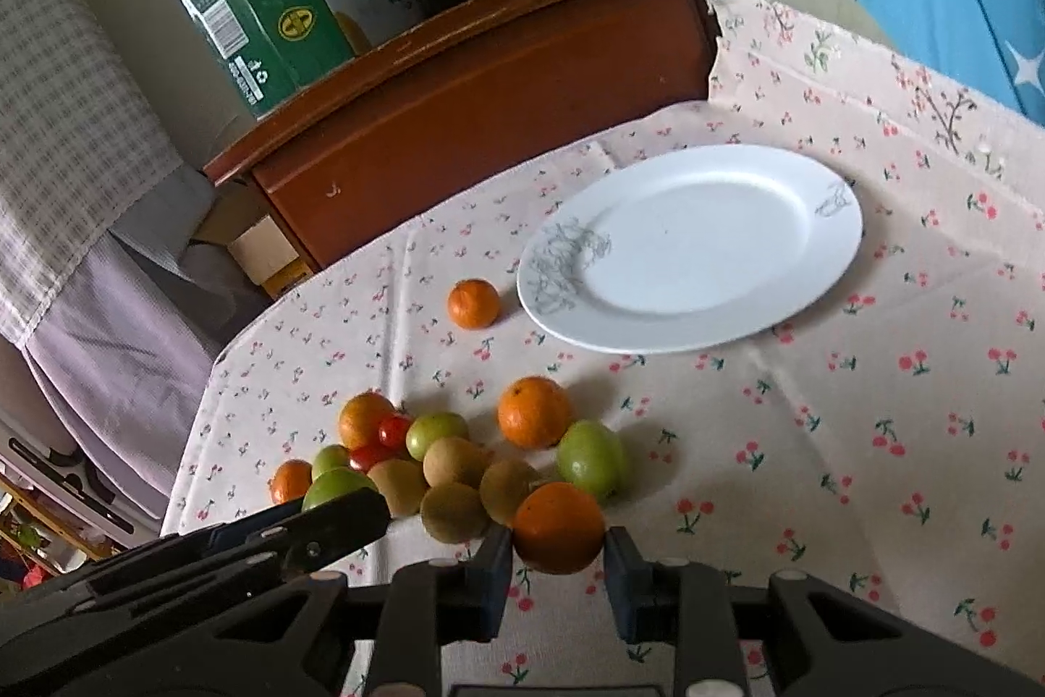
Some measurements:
(1) For my lab report, what is the width of the small orange seen at (472, 305)?
Solution: 3.2 centimetres
(2) Is it the small orange seen at (472, 305) or the green fruit seen at (592, 459) that's farther from the camera?
Solution: The small orange lies farther out.
(3) How much is the distance from the green fruit seen at (592, 459) to the white plate seen at (697, 247)?
Solution: Approximately 15.6 centimetres.
